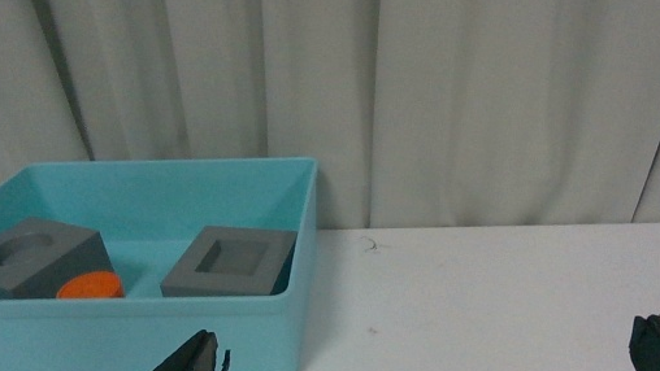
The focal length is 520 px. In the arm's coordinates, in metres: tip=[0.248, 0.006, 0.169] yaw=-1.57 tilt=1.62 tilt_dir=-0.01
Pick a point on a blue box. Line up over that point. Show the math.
Blue box: at (8, 345)
Where the gripper would land: below the image
Gap right in the image ≈ -0.275 m
Gap up in the image ≈ 0.216 m
Image right, in the arm's axes = (cos(yaw), sin(yaw)) = (cos(-1.57), sin(-1.57)) = (0.001, -1.000)
Image up, in the arm's axes = (-sin(yaw), cos(yaw)) = (1.000, 0.001)
Move = gap right · image right + gap up · image up = -0.275 · (0.001, -1.000) + 0.216 · (1.000, 0.001) = (0.216, 0.275) m
Goal = tip + move = (0.248, 0.006) + (0.216, 0.275) = (0.464, 0.281) m
Length of the move = √(0.216² + 0.275²) = 0.350 m
Lined up already (within 0.02 m)? 0.350 ≥ 0.02, so no
